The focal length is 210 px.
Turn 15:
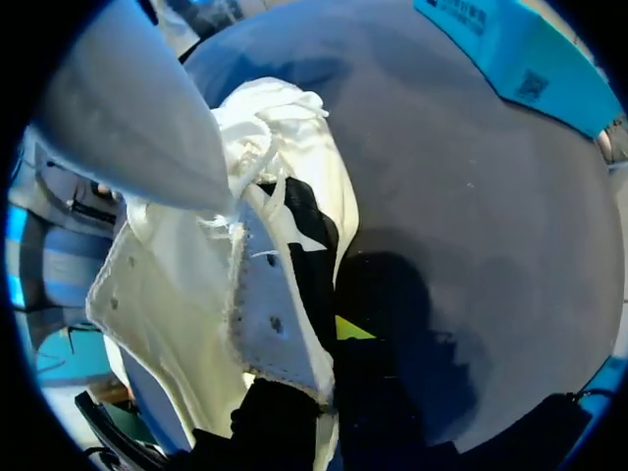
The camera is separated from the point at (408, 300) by 12.9 centimeters.
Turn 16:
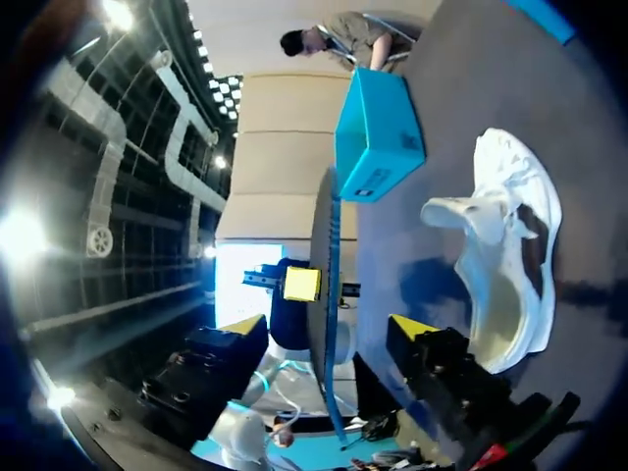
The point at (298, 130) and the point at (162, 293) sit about 481.7 centimeters from each other.
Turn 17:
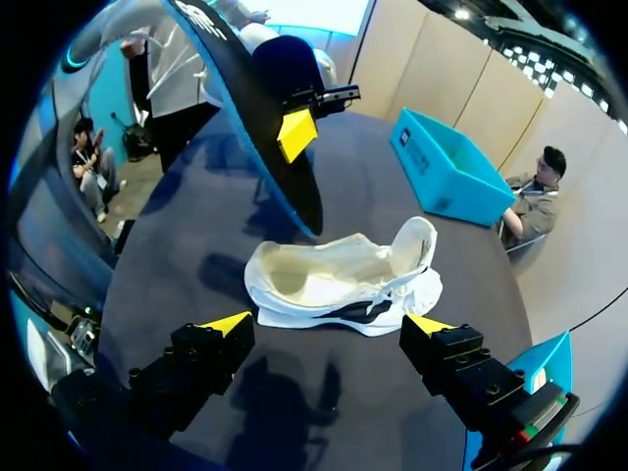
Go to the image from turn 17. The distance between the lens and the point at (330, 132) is 59.7 centimeters.
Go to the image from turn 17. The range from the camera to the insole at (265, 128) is 10.5 centimeters.
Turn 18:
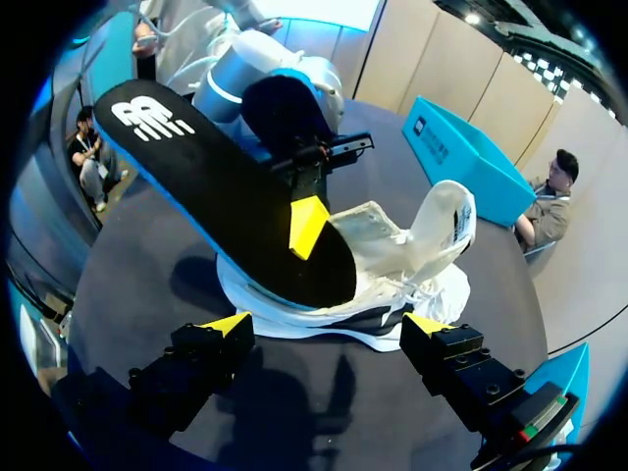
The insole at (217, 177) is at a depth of 9.1 centimeters.
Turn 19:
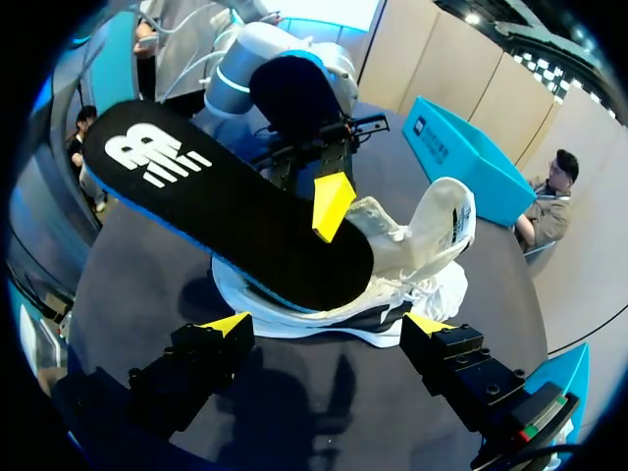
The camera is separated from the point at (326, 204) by 11.8 centimeters.
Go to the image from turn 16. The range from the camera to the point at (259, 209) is 212.9 centimeters.
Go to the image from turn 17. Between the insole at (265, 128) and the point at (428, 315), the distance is 35.3 centimeters.
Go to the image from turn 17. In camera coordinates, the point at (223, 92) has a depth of 7.0 centimeters.
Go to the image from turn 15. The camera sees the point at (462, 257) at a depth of 12.5 centimeters.
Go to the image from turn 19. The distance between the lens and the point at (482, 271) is 31.3 centimeters.
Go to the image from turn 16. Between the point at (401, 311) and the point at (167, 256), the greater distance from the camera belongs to the point at (167, 256).
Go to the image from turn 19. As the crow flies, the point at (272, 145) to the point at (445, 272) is 23.0 centimeters.
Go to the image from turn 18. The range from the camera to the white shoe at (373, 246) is 18.0 centimeters.
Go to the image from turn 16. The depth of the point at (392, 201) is 58.9 centimeters.
